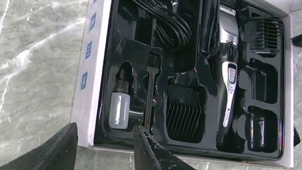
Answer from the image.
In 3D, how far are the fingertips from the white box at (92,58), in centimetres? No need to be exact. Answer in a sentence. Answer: The white box at (92,58) is located 10 centimetres from the end effector's fingertips.
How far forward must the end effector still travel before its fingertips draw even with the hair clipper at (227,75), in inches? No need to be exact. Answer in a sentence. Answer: The fingertips would draw even with the hair clipper at (227,75) after a forward move of 5 inches.
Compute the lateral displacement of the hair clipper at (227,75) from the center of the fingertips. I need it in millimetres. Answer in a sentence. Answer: The off-center distance of the hair clipper at (227,75) from the gripper centerline is 133 millimetres right.
